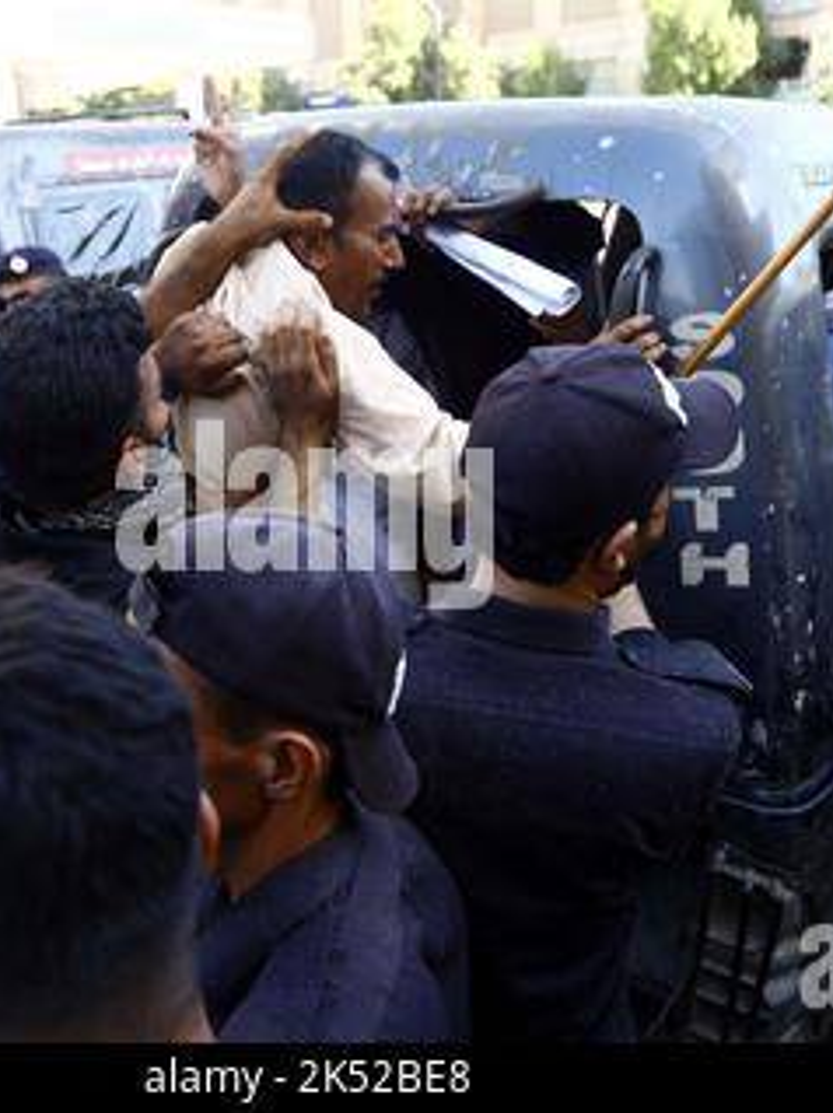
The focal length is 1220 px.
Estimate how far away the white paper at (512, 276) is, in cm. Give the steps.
Endpoints: (423, 231), (576, 306)
True size ≈ 30.9 cm
Apparent size = √((576 - 423)² + (306 - 231)²) = 170 px
Distance from the camera = focal length × true size / apparent size = 1220 × 30.9 / 170 = 221.8 cm
